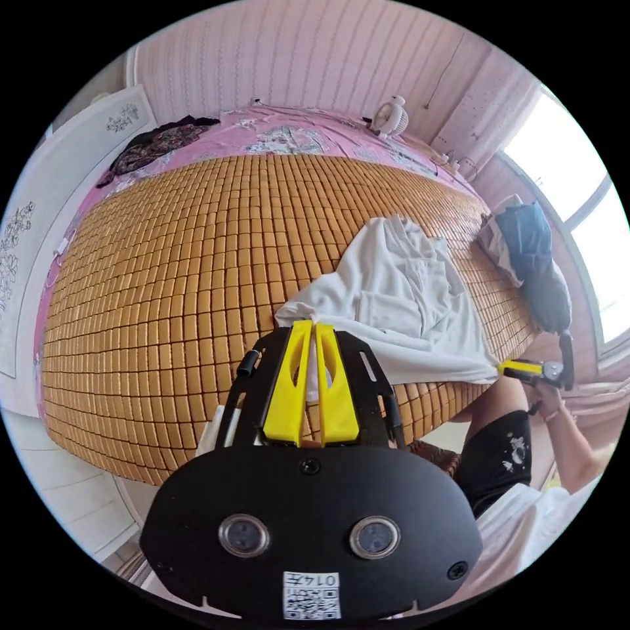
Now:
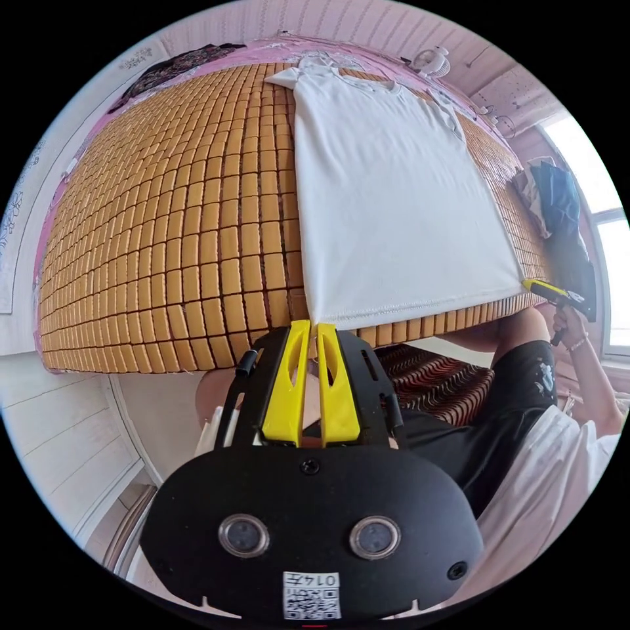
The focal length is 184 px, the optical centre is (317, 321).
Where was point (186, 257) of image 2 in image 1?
[168, 414]
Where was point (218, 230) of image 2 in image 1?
[188, 395]
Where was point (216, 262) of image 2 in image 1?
[191, 421]
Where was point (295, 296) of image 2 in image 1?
hidden
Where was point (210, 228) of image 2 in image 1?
[182, 392]
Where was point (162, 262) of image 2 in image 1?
[151, 412]
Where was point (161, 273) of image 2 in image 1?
[152, 421]
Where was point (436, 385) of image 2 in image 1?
hidden
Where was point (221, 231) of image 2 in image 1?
[190, 397]
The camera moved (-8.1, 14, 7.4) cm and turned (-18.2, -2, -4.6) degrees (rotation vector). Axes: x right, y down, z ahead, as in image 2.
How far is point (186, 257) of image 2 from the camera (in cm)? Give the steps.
Same point in image 1: (168, 414)
Lens distortion: too large to triangulate
Depth by eye ≈ 19.7 cm
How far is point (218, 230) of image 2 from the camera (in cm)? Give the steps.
Same point in image 1: (188, 395)
Lens distortion: too large to triangulate
Depth by eye ≈ 20.6 cm
